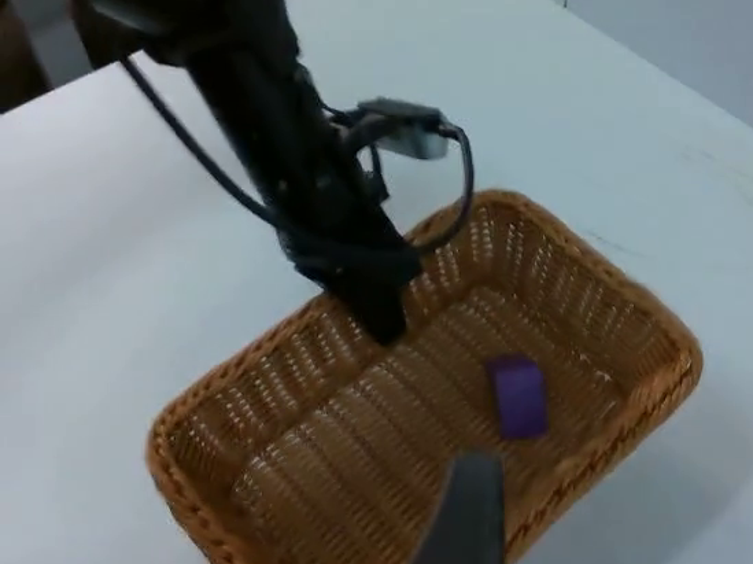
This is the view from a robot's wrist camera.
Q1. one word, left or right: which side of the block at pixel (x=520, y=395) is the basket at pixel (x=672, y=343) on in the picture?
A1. right

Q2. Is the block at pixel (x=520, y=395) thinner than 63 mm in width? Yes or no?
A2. yes

